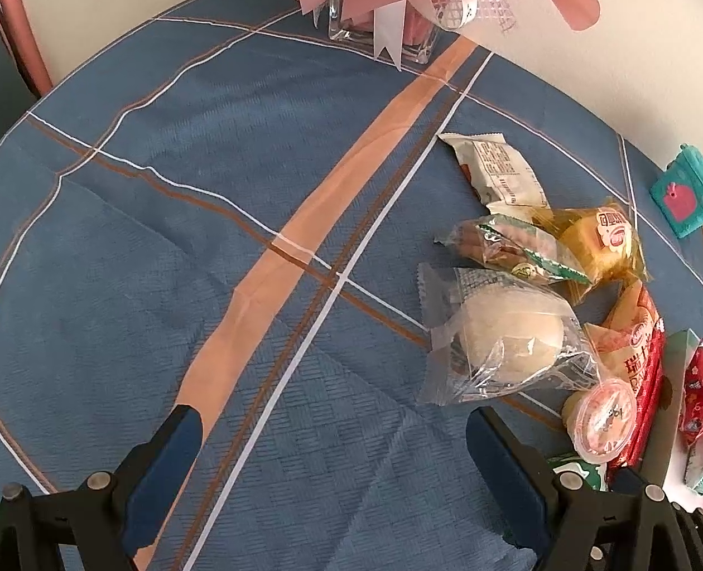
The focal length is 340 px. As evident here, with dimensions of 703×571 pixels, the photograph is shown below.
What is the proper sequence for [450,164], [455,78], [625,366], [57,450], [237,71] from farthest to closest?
[455,78]
[237,71]
[450,164]
[625,366]
[57,450]

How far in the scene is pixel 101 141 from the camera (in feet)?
0.676

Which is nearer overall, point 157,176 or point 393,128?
point 157,176

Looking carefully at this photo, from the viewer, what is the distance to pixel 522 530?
61mm

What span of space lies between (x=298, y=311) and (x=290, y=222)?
5.3 centimetres

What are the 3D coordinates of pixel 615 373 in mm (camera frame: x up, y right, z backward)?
(-47, 157, -152)

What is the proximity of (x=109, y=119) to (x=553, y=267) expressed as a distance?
34.0cm

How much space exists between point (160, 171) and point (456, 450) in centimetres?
24.5

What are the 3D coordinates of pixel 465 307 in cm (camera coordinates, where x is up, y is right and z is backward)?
(-0.9, 5.0, -14.4)

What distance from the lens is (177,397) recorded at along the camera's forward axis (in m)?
0.144

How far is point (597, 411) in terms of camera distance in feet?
0.435

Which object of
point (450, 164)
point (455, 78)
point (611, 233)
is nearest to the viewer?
point (611, 233)

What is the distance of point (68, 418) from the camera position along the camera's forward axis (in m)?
0.127

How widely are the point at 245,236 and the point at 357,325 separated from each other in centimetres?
7.8

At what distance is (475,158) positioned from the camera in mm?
211

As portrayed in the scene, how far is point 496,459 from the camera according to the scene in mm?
83

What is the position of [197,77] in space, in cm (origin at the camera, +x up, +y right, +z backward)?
(19.0, -13.3, -24.4)

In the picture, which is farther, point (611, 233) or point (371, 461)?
point (611, 233)

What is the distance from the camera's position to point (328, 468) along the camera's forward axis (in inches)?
5.56

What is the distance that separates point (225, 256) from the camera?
176mm

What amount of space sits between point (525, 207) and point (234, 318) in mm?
189

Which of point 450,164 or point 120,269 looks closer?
point 120,269
